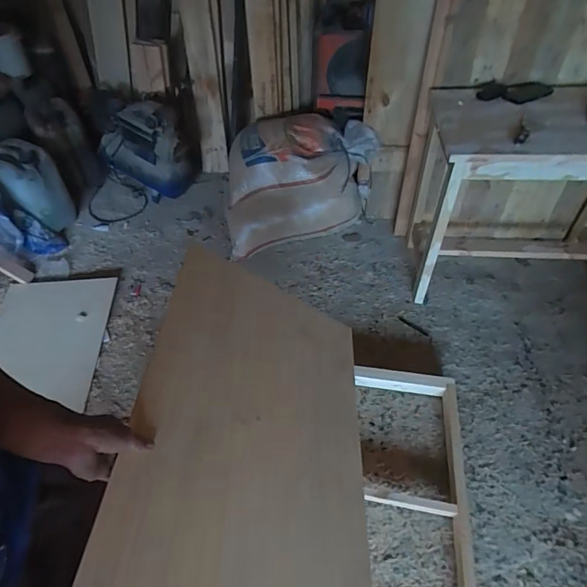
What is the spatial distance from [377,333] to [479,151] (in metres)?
0.761

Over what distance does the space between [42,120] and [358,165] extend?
5.283 feet

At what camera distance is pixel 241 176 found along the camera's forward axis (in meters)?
1.823

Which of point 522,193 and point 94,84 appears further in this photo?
point 94,84

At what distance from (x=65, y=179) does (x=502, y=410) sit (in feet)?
7.120

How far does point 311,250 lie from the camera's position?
79.05 inches

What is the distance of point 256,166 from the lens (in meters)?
1.760

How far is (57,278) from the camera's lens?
183.4 cm

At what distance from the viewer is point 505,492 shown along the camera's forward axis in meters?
1.262

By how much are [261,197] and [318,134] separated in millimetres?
363

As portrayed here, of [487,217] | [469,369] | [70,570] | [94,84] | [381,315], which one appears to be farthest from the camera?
[94,84]

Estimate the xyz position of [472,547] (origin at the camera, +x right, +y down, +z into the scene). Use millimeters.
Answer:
(494, 703, 1169)

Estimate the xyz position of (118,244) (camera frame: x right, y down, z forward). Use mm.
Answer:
(-892, -251, 2024)

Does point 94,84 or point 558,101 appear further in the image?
point 94,84

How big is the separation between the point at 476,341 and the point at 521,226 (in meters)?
0.695

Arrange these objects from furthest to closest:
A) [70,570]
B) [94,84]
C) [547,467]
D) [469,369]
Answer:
1. [94,84]
2. [469,369]
3. [547,467]
4. [70,570]

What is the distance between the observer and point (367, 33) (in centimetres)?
156.3

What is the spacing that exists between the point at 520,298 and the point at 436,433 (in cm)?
73.8

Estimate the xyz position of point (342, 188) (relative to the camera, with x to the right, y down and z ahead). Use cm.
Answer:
(22.6, -49.3, 191.0)

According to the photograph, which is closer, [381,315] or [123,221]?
[381,315]

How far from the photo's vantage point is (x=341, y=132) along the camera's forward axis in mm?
1905

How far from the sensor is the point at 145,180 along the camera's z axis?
2.187 metres

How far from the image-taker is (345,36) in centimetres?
160.4
